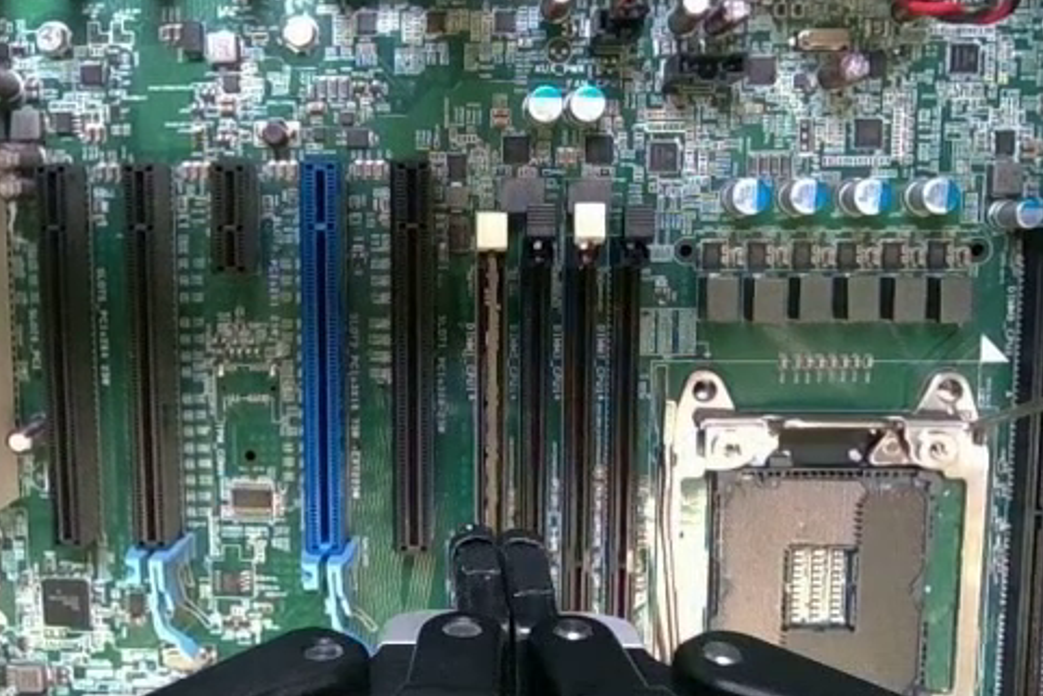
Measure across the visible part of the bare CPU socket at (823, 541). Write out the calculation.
Real size: about 7.3 cm
Edges: (672, 540), (986, 543)
Size in the image = sqrt((986 - 672)^2 + (543 - 540)^2) = 314 px
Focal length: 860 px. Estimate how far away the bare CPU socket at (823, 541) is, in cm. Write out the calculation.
Distance = focal length * real size / size in the image = 860 * 7.3 / 314 = 20.0 cm
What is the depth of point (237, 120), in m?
0.199
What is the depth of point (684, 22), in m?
0.185
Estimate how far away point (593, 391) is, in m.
0.198
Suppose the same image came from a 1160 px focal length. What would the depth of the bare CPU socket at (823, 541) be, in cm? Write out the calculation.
Distance = focal length * real size / size in the image = 1160 * 7.3 / 314 = 27.0 cm
